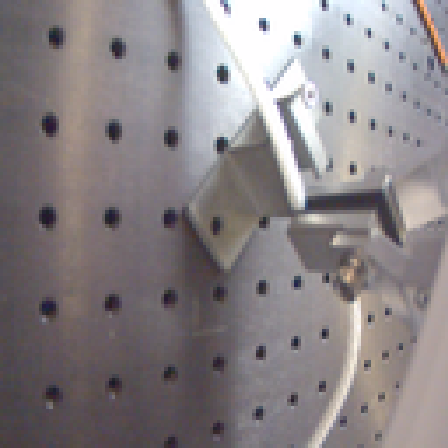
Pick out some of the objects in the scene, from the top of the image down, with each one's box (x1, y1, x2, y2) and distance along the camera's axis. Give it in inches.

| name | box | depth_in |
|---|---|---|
| white cable | [203, 0, 304, 210] | 5.3 |
| metal bracket | [186, 60, 329, 270] | 6.4 |

